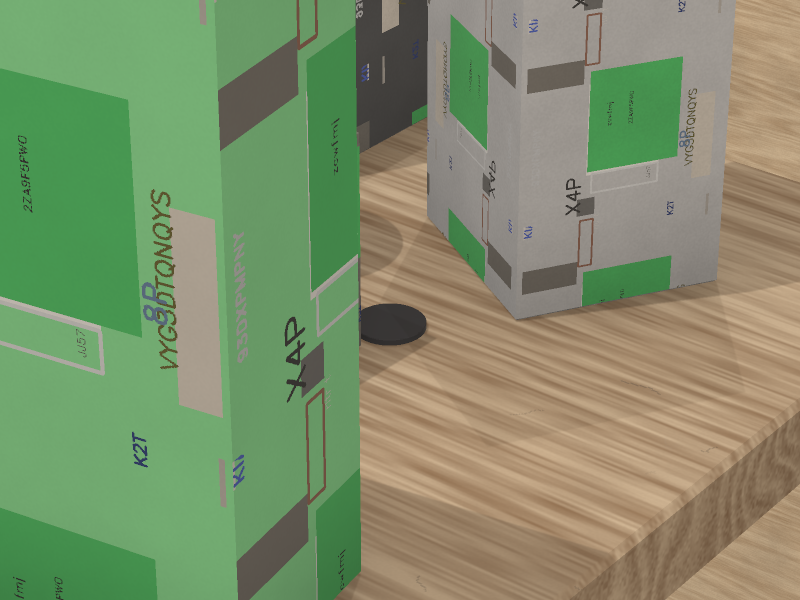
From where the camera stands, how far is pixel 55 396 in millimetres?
573

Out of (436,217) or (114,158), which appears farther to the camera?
(436,217)

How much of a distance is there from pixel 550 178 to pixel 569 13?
0.049m

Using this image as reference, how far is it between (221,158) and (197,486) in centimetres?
8.3

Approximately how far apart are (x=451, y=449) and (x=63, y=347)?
14.6 centimetres

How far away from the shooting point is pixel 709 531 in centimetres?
67.5

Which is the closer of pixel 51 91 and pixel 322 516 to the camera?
pixel 51 91

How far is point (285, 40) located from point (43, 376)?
99 millimetres

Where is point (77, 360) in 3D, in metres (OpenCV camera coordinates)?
(-0.071, 0.013, 0.564)

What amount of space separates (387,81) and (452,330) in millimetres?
127

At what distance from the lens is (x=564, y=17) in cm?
69.3

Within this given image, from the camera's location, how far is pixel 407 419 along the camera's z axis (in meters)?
0.690

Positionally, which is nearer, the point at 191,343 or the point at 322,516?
the point at 191,343

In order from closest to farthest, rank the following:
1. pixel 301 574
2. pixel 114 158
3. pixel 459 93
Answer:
pixel 114 158 < pixel 301 574 < pixel 459 93

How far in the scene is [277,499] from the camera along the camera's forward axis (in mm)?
578

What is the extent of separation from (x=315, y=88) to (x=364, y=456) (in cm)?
15.4

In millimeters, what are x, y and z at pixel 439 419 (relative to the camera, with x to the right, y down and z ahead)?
(11, 32, 690)

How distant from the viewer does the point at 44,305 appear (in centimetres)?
56.2

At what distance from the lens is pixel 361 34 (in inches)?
31.86

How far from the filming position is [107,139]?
20.91 inches

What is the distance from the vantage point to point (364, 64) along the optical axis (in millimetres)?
815

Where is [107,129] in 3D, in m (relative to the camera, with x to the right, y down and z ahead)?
(-0.061, -0.035, 0.530)

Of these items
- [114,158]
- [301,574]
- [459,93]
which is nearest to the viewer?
[114,158]
